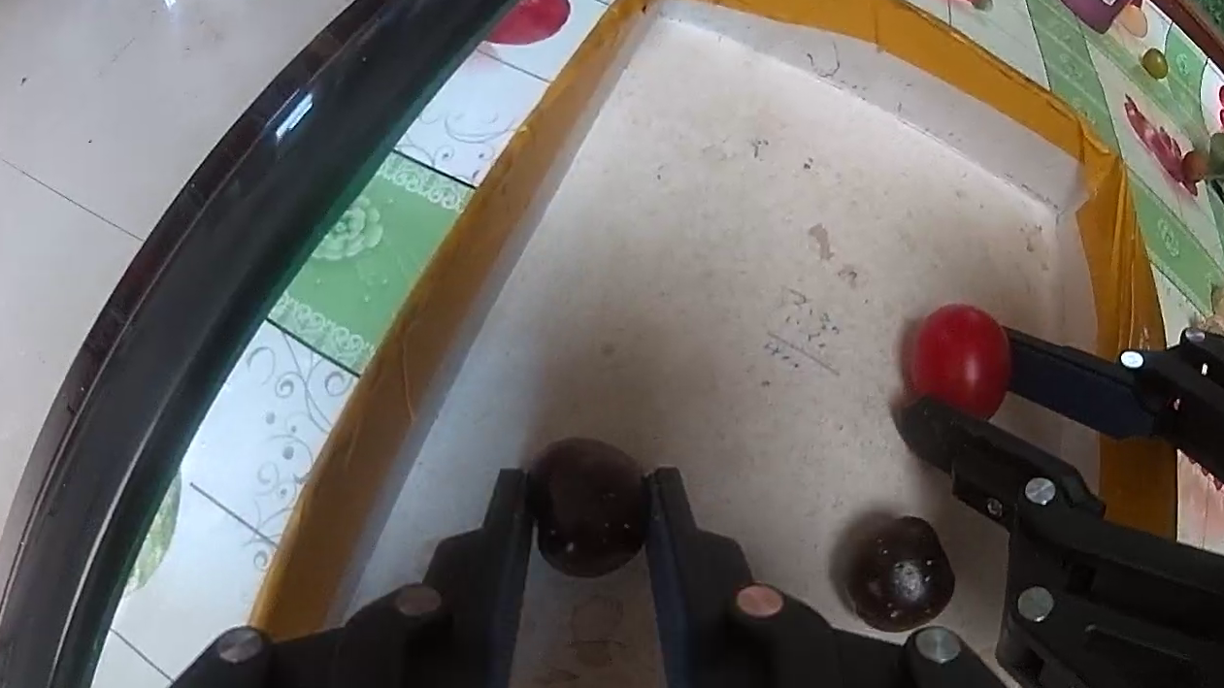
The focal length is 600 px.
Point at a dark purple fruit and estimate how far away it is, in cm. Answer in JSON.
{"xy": [589, 515], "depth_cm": 11.0}
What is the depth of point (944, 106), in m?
0.172
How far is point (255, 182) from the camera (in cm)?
14.2
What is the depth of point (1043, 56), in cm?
23.7
